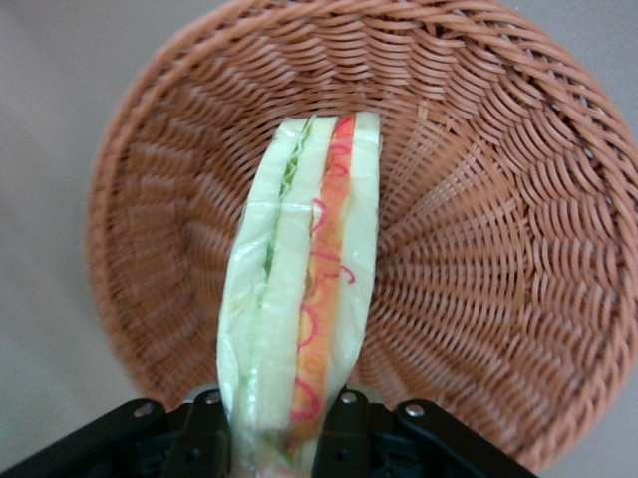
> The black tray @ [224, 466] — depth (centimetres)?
not in frame
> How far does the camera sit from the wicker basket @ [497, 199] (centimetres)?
~21.4 cm
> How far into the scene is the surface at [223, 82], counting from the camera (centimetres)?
~20.2 cm
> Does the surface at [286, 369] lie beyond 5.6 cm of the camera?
yep
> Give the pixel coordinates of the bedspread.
no bedspread visible
